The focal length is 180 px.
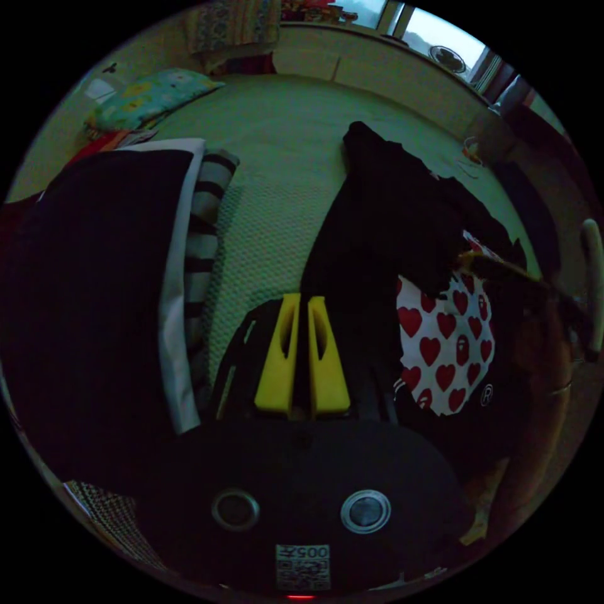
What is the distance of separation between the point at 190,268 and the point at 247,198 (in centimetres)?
16.4

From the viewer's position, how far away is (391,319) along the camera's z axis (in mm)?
238

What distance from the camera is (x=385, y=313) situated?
23.8 centimetres

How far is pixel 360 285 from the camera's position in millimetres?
237

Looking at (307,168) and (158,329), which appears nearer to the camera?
(158,329)

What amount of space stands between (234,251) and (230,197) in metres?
0.10

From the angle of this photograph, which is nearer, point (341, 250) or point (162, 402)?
point (162, 402)

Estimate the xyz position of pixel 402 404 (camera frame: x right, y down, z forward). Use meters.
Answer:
(0.147, 0.145, 0.217)

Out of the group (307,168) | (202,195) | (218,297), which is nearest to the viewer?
(202,195)

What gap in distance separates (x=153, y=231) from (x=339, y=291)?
0.693 ft

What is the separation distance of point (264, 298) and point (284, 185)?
19.7 cm

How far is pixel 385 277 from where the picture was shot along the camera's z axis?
245mm

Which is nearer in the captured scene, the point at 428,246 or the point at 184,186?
the point at 184,186

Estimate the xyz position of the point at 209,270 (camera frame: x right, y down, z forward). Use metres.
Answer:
(-0.103, -0.040, 0.173)

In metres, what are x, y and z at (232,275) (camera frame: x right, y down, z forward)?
(-0.095, -0.043, 0.220)

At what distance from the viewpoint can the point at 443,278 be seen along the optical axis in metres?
0.26

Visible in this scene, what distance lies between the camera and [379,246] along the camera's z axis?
244mm

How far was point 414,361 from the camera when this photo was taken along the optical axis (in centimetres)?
23.1

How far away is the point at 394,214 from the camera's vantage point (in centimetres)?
25.5

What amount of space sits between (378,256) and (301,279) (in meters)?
0.12

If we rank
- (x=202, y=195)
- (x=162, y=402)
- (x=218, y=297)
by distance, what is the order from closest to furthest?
(x=162, y=402) < (x=202, y=195) < (x=218, y=297)

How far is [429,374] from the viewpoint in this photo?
0.754 feet

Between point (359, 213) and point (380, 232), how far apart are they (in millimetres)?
46
